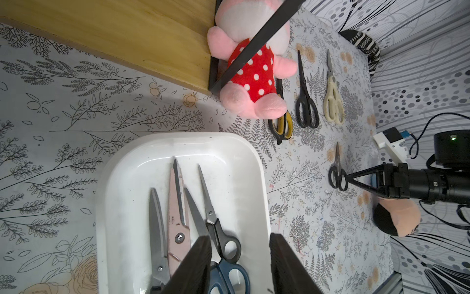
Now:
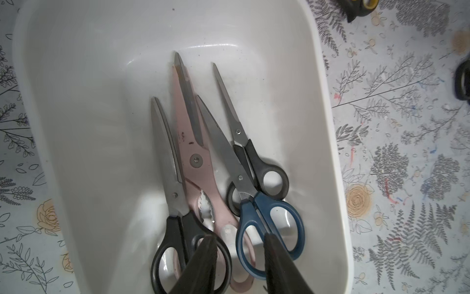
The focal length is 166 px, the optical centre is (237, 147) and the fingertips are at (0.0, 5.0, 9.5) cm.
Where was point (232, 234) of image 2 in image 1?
out of view
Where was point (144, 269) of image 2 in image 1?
out of view
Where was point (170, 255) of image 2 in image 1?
out of view
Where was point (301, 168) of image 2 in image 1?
[250, 239]
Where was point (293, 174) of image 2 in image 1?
[244, 242]
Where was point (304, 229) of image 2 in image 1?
[250, 285]
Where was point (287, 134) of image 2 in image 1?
[241, 213]
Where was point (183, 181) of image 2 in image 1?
[168, 256]
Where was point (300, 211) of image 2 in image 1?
[247, 270]
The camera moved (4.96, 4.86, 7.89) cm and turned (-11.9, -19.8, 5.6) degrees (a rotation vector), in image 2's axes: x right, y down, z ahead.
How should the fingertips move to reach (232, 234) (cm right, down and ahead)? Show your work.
Match in image 1: out of view, so can't triangulate
Depth ~ 16.2 cm
Right of the camera ~ -0.5 cm
Down from the camera ~ 8.0 cm
Offset = (right, down, depth) - fingertips = (-0.5, 8.0, 16.2) - (0.0, 5.0, 9.5) = (-0.5, 3.0, 6.7) cm
Between the fingers? no
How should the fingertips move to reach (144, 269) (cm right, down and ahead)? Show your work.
Match in image 1: out of view, so can't triangulate
Depth ~ 13.5 cm
Right of the camera ~ -7.6 cm
Down from the camera ~ 9.3 cm
Offset = (right, down, depth) - fingertips = (-7.6, 9.3, 13.5) - (0.0, 5.0, 9.5) = (-7.6, 4.3, 4.0) cm
Between the fingers? no
